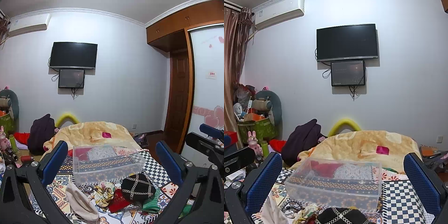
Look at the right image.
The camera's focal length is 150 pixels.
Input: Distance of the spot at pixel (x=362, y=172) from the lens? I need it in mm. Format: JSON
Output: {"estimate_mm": 448}
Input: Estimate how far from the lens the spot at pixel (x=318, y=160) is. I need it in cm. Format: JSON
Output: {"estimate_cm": 48.6}
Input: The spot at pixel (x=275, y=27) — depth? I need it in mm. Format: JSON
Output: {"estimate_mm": 1790}
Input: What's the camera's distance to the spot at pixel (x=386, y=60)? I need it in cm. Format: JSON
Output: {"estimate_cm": 156.0}
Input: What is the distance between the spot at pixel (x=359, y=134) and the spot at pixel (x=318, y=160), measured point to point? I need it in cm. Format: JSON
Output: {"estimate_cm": 57.1}
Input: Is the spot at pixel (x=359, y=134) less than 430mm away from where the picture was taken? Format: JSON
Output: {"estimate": false}
